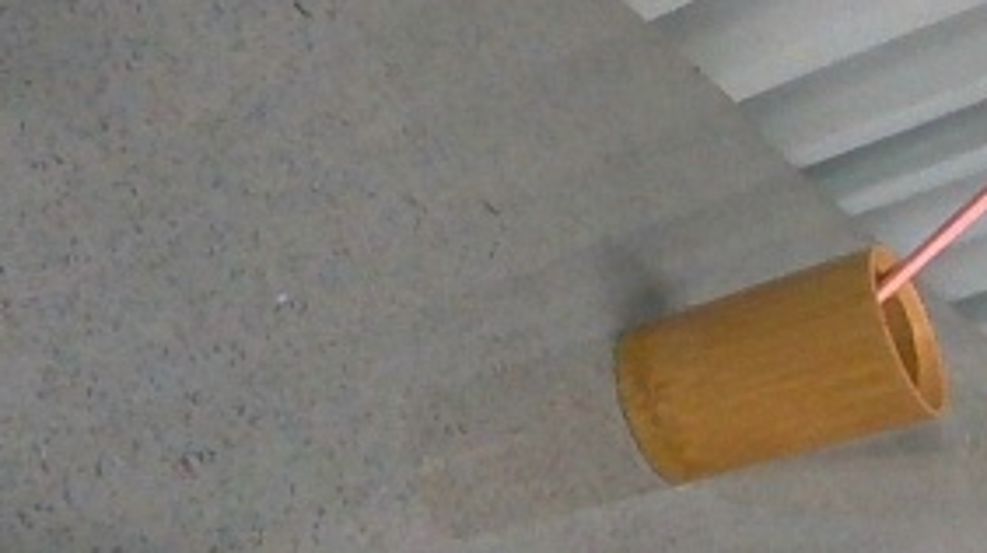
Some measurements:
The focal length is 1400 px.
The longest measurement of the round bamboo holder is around 6 inches.
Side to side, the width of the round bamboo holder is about 3 inches.
